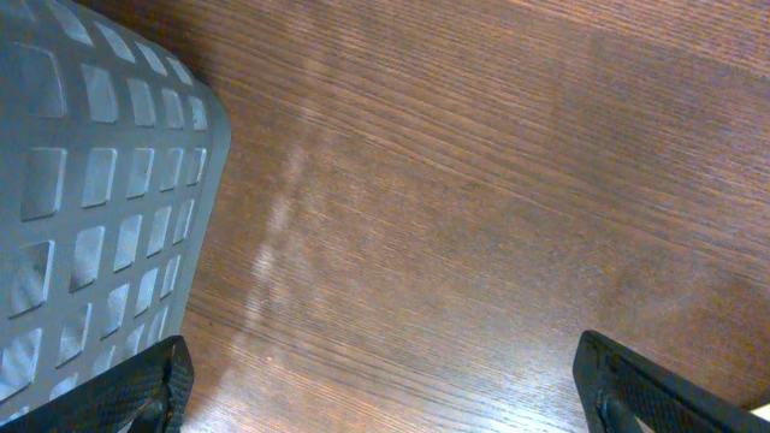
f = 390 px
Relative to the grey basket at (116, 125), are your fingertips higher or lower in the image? lower
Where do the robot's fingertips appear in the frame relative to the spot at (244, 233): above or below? below
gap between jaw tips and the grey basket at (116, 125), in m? 0.140 m
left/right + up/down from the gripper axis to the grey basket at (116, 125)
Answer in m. left by 0.106 m / up by 0.038 m
